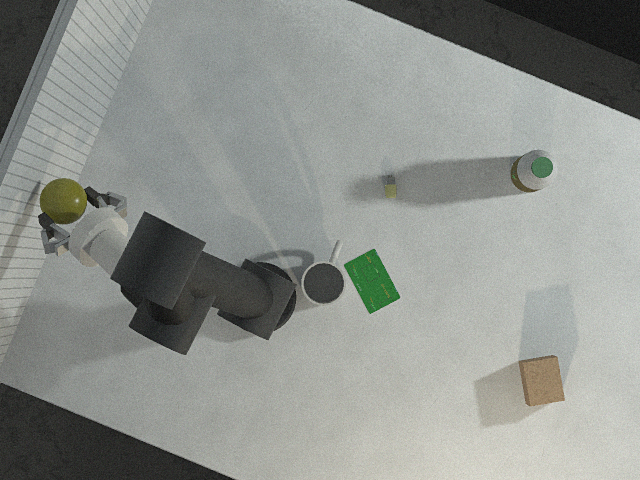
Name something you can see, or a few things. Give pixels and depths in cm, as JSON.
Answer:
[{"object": "mug", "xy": [324, 280], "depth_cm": 282.3}, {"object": "box", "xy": [541, 380], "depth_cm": 276.5}]

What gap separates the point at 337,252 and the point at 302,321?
14.9 cm

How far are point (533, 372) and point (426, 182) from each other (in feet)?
1.087

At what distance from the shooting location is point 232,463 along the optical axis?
2.822 meters

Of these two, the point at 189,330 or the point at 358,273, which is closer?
the point at 189,330

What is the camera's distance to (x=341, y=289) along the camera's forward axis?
2.823m

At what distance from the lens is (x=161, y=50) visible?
283.3 cm

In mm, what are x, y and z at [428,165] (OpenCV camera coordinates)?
(165, -114, 2830)

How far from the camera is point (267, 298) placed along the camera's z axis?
8.454 ft

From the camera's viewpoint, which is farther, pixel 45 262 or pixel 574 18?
pixel 574 18

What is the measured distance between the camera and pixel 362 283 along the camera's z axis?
2826mm

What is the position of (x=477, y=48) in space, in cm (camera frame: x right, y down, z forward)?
(31.6, -38.4, 372.0)

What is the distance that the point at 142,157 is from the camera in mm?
2830

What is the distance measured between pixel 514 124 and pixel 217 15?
0.483 metres

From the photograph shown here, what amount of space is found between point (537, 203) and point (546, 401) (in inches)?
11.94

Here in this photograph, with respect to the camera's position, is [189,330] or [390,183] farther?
[390,183]

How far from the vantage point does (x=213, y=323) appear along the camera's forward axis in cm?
282.6

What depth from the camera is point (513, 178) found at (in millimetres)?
2784
